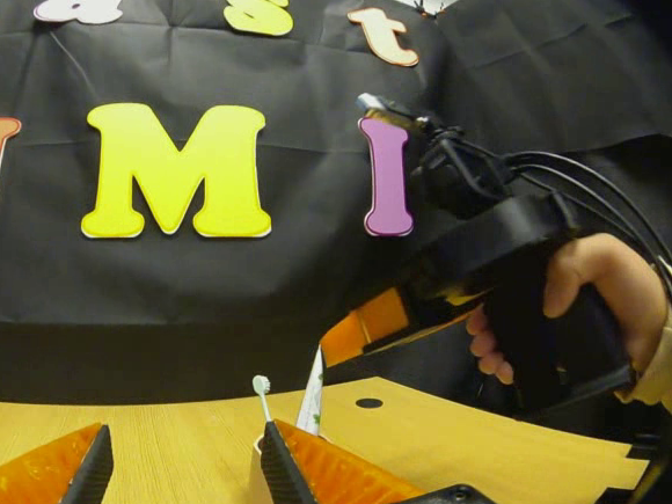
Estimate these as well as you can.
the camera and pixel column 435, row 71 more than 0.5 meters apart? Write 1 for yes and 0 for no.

1

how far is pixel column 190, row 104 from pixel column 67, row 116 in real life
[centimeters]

23.5 centimeters

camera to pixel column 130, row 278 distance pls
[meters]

0.521 meters

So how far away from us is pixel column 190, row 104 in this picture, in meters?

0.624 meters

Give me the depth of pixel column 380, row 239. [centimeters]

77.2 centimeters

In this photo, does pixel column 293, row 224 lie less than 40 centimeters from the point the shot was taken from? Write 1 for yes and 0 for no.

0

